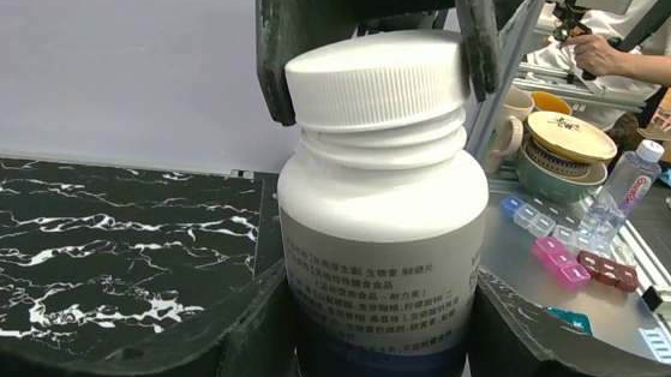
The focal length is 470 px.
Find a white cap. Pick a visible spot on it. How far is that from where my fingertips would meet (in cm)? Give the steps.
Where the fingertips would meet: pixel (379, 273), depth ≈ 14.9 cm
White cap: pixel (396, 78), depth ≈ 8.7 cm
Ahead = object depth − fingertip depth = 8.7 − 14.9 = -6.2 cm
Right of the fingertips ≈ 0.4 cm
Down from the fingertips ≈ -4.4 cm
Total distance = √(ahead² + right² + down²) = √((-6.2)² + 0.4² + (-4.4)²) = 7.6 cm
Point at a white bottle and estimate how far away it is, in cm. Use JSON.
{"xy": [382, 192], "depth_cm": 9.8}
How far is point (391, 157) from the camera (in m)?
0.094
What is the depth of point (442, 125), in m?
0.096
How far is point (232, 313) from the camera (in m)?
0.096
